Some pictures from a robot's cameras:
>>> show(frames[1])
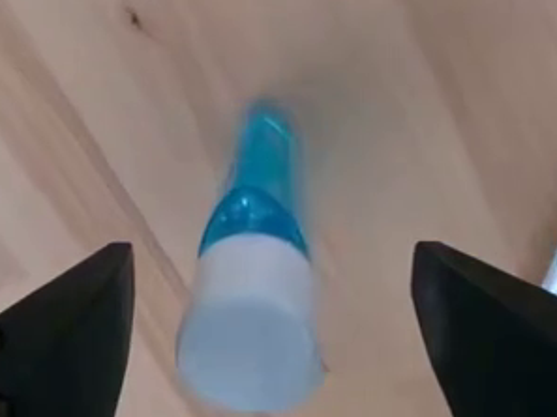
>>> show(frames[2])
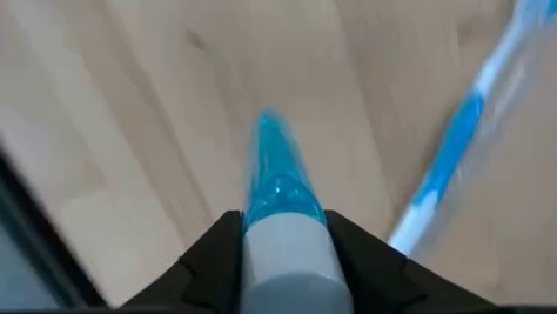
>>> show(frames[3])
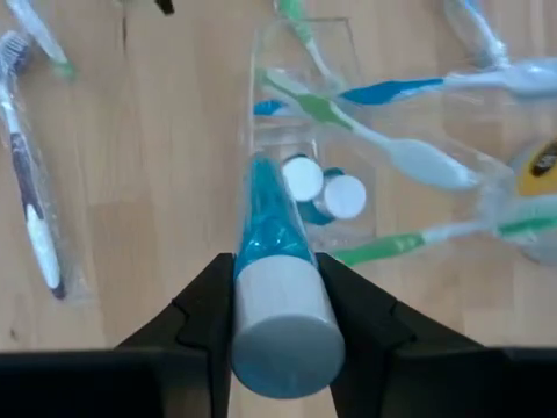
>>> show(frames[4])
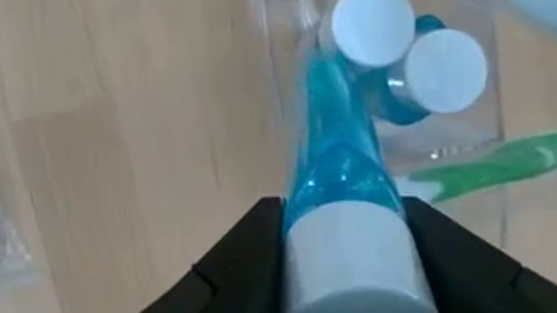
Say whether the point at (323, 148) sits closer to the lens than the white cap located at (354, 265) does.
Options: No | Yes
No
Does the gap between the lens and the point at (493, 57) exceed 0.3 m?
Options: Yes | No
No
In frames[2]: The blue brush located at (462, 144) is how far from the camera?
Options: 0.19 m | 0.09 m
0.19 m
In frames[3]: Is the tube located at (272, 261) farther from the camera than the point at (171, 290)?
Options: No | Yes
No
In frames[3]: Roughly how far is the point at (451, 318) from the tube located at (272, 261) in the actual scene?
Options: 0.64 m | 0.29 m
0.29 m
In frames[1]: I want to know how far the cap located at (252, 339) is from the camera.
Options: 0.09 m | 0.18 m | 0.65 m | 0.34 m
0.09 m
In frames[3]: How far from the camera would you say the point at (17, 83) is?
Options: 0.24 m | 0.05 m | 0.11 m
0.24 m
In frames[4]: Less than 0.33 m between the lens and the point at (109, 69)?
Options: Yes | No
Yes
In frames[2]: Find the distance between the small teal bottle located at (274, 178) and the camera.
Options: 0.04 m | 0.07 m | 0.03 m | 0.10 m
0.10 m
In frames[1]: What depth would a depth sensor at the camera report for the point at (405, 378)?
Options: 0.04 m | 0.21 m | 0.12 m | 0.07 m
0.21 m
